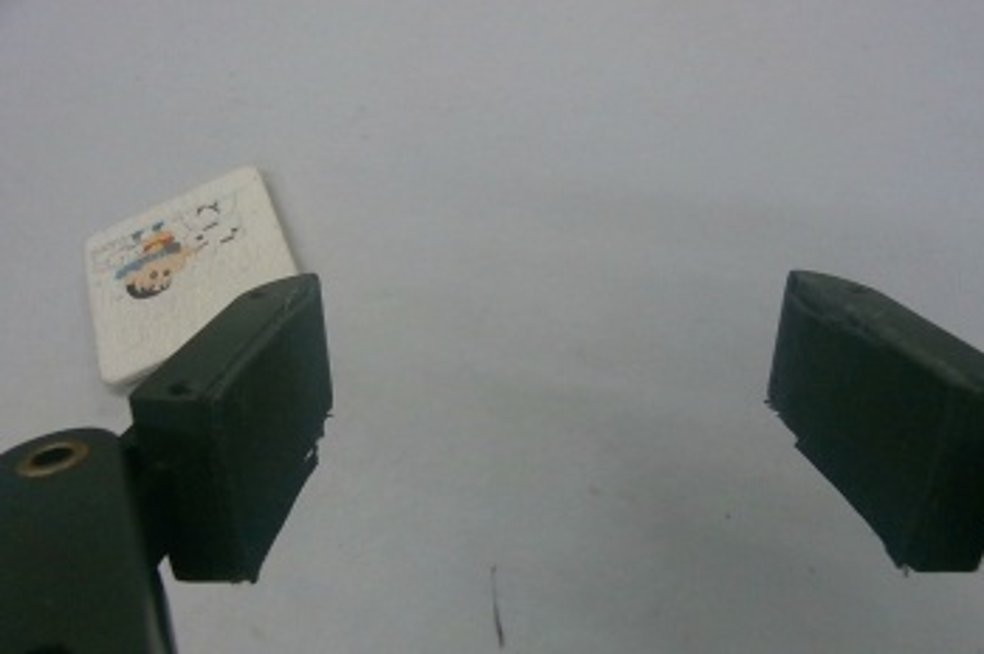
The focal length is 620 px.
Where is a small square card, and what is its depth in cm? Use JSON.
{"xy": [190, 252], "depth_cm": 17.8}
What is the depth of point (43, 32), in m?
0.259
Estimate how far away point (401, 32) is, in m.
0.228
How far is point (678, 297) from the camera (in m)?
0.156
